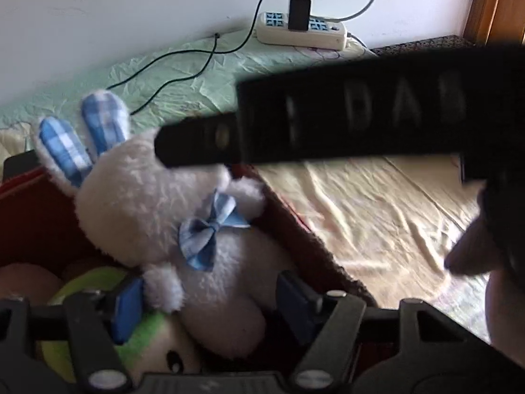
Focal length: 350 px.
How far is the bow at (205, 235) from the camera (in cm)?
17.5
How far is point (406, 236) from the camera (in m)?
0.309
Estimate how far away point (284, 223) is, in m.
0.175
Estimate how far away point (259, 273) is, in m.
0.177
